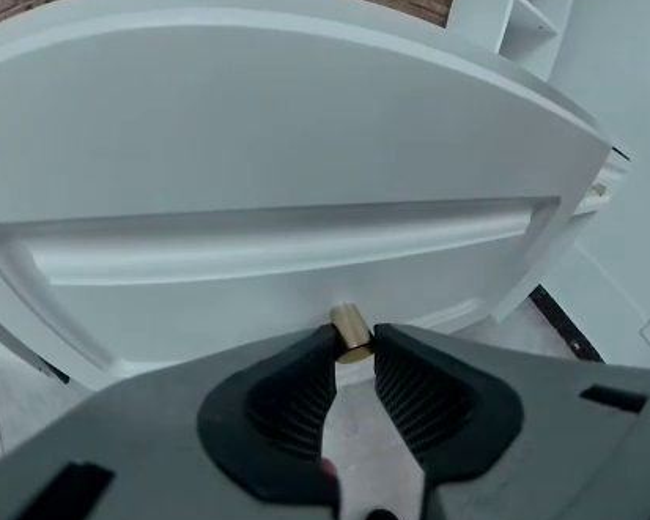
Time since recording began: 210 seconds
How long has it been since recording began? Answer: 210 seconds
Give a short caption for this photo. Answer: Gripper at a white panel's brass knob
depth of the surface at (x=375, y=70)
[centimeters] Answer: approximately 5.3 centimetres
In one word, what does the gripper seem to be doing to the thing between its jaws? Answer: Grasping
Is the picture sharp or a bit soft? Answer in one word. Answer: Soft
